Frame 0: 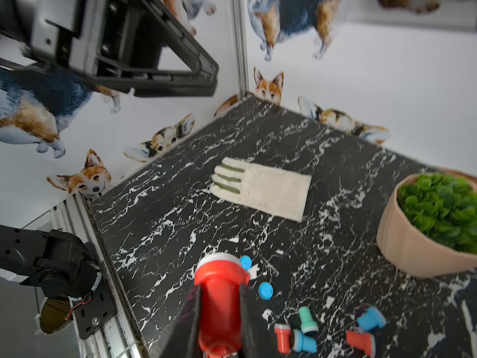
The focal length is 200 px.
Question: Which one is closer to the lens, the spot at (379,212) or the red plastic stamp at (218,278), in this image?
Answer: the red plastic stamp at (218,278)

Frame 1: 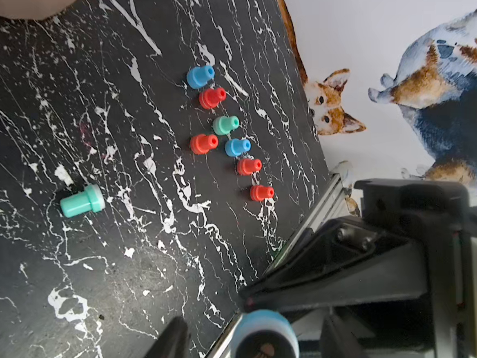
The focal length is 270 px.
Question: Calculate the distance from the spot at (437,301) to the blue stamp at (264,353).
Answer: ~7.9 cm

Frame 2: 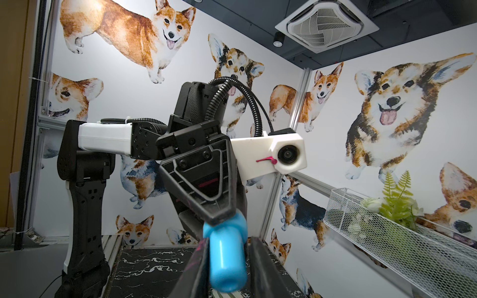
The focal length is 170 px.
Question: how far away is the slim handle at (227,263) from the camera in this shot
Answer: ~7.9 cm

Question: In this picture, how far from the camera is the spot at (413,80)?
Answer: ~49.7 cm

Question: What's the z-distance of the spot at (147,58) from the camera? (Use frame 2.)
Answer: ~61.3 cm

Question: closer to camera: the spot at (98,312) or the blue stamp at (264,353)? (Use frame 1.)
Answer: the blue stamp at (264,353)

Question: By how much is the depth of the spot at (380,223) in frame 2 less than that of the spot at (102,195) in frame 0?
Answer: 15.9 cm

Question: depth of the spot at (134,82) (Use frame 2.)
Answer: ~61.3 cm

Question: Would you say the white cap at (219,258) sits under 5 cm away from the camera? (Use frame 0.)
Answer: no

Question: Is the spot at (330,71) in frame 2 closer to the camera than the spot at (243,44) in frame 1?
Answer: no

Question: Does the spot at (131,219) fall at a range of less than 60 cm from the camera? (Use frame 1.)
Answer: yes

